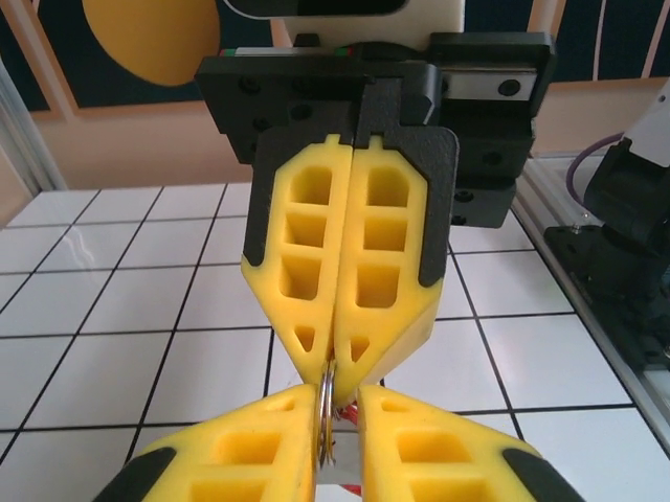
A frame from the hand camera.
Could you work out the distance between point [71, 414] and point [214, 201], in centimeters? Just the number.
33.5
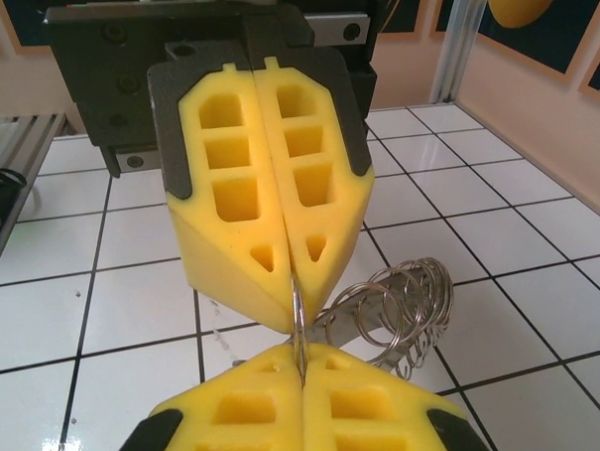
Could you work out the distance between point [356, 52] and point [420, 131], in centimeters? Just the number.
55.0
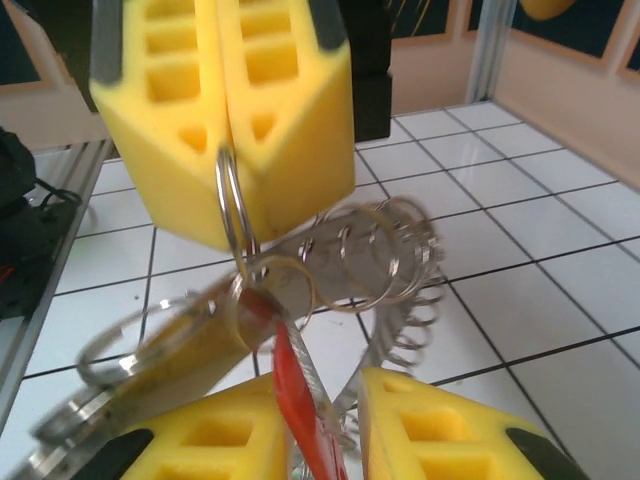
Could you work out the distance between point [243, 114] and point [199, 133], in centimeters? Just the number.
0.8
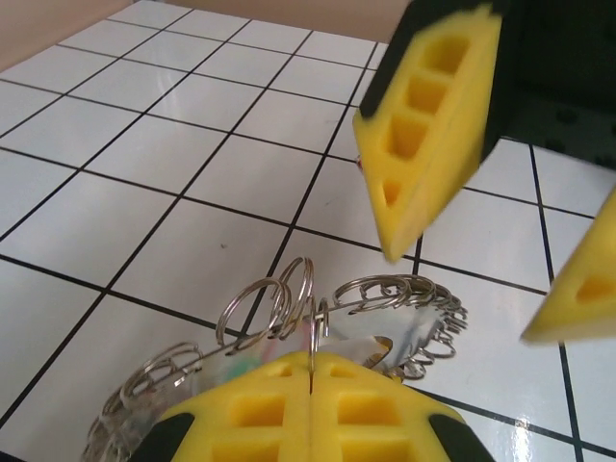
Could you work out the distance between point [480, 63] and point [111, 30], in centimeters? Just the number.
60.2
